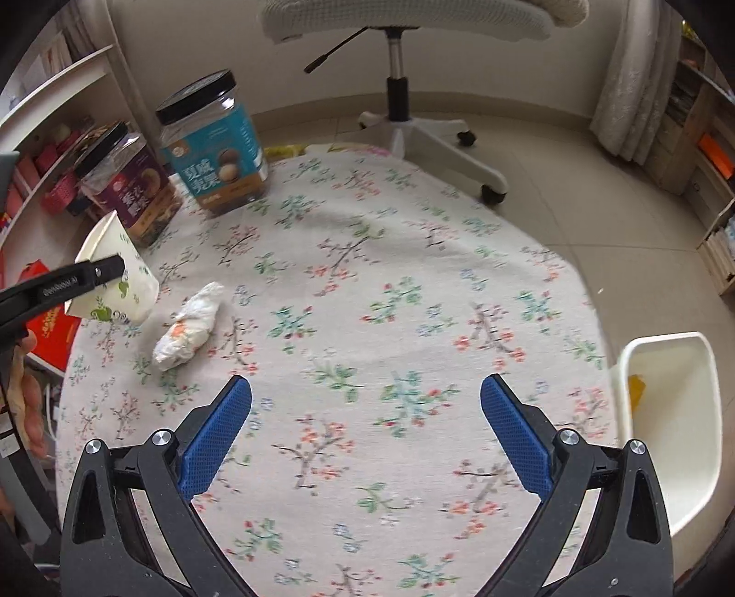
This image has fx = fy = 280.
Comparing the spot at pixel (x=421, y=149) and the spot at pixel (x=368, y=459), the smaller distance from the camera belongs to the spot at pixel (x=368, y=459).
As for the spot at pixel (x=161, y=233) and the spot at pixel (x=439, y=531), the farther away is the spot at pixel (x=161, y=233).
The camera's distance to the spot at pixel (x=440, y=518) comes out to 0.14 m.
As far as I can tell, the spot at pixel (x=528, y=312) is 0.20 m from the camera.
From the viewpoint of this photo, the spot at pixel (x=540, y=135) is 0.85 m away.
The spot at pixel (x=440, y=518) lies at a distance from the spot at pixel (x=439, y=531) of about 0.01 m.
A string stretched from the spot at pixel (x=368, y=459) to the spot at pixel (x=421, y=149) would measure 0.65 m.
